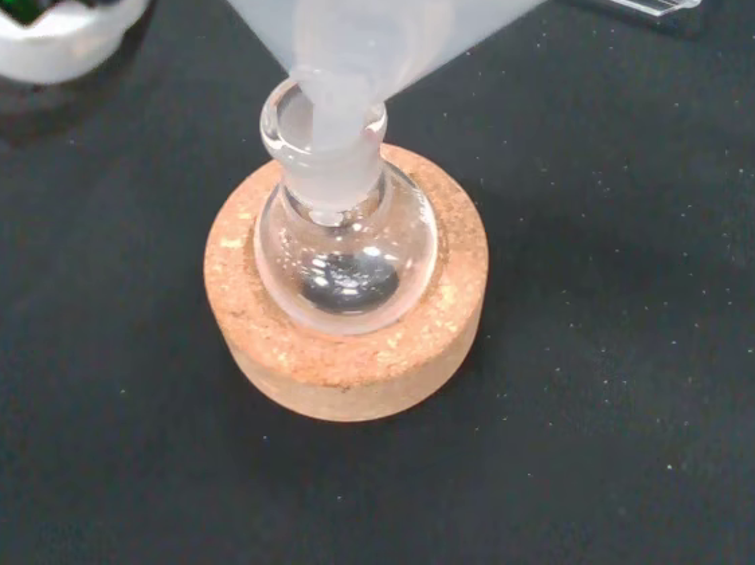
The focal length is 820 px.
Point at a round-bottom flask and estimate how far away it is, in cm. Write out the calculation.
Position in the image: (345, 230)
Edge pixels: (267, 204), (433, 214)
Span in the image = sqrt((433 - 267)**2 + (214 - 204)**2) = 166 px
True span ~ 4.5 cm
Distance from the camera = focal length * true span / span in the image = 820 * 4.5 / 166 = 22.2 cm
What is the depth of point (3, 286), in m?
0.254
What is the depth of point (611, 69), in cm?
29.8
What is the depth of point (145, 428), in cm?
23.1
